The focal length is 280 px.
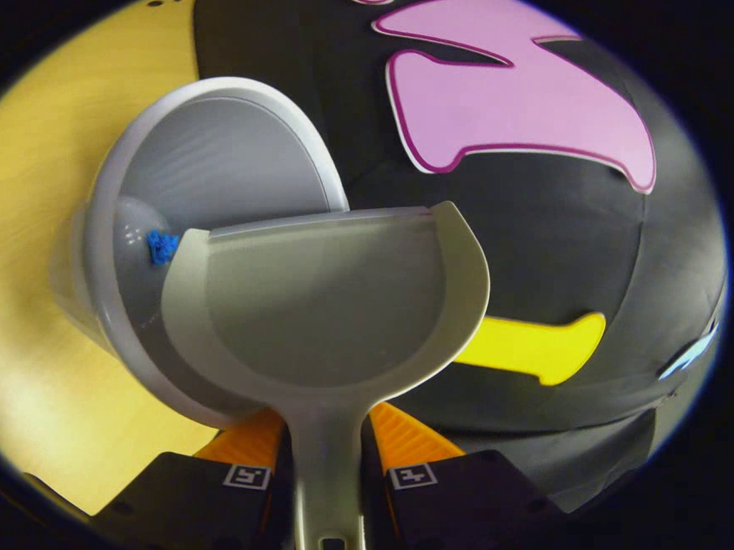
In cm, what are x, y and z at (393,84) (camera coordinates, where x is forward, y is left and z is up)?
(21.1, -3.8, 22.4)

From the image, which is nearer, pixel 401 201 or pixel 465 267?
pixel 465 267

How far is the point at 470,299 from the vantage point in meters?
0.157

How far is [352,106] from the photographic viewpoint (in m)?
0.242

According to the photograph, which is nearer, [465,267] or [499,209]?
[465,267]

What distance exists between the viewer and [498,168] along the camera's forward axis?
23.6cm

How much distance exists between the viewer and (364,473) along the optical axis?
71 mm

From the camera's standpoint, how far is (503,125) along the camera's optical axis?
202 mm

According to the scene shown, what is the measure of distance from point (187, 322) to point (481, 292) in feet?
0.595

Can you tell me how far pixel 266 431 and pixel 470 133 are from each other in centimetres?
31.1

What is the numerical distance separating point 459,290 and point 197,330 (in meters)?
0.172

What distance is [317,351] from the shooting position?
159mm

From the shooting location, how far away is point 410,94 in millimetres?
214

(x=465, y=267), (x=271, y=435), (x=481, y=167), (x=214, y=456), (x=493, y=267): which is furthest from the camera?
(x=493, y=267)

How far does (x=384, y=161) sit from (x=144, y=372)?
29.6 centimetres

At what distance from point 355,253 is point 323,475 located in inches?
6.03

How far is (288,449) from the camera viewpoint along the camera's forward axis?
79mm

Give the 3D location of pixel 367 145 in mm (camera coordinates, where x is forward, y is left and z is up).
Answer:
(268, -5, 164)

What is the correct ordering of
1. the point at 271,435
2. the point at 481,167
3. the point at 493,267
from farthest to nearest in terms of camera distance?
the point at 493,267 → the point at 481,167 → the point at 271,435

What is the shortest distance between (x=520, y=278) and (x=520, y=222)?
83 millimetres

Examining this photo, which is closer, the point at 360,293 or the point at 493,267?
the point at 360,293

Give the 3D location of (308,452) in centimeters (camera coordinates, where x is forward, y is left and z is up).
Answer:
(8.5, 2.0, -8.2)

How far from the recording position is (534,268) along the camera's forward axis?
28.6 cm
